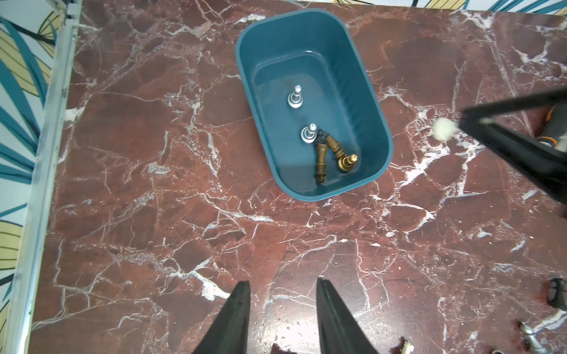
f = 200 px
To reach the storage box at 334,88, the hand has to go right.
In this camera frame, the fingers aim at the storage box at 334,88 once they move up.
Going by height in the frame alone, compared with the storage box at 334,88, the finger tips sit lower.
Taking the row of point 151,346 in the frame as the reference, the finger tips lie above it.
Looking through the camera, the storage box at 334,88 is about 33.4 cm away.
